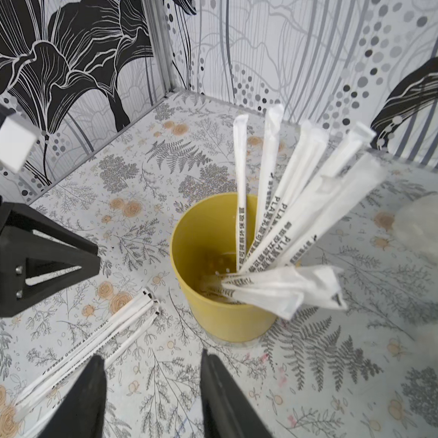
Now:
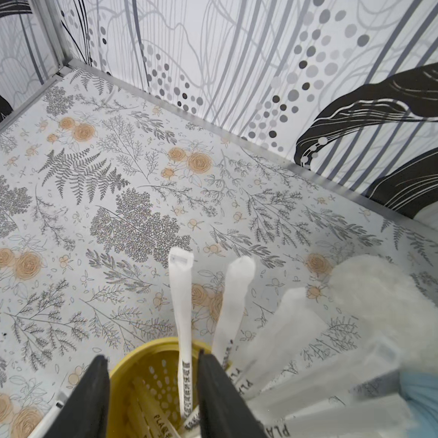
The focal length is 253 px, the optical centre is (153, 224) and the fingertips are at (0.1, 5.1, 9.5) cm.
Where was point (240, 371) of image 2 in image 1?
[277, 200]
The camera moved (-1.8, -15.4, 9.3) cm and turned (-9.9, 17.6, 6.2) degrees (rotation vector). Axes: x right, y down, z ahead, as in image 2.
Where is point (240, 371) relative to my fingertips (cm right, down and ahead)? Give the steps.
Same point in image 1: (277, 200)
Lens distortion: small
Without the rotation = (277, 200) rotated by (9.9, -17.6, -6.2) degrees = (188, 150)
Parallax in y = 150 − 371 = -221 px
Pixels from centre = 150 − 224 = -74 px
Depth = (focal length × move down − pixels from centre × move ahead) ÷ parallax = (253 × (-15.4) − (-74) × 9.3) ÷ (-221) = (-3896.2 − (-688.2)) ÷ (-221) = -3208 ÷ (-221) = 14.5 cm
Right of the camera ≈ 5.0 cm
Down from the camera ≈ 7.9 cm
Offset = (right, down, depth) − fingertips = (5.0, 7.9, 14.5) − (0.1, 5.1, 9.5) = (4.9, 2.8, 5.0) cm
Between the fingers? no
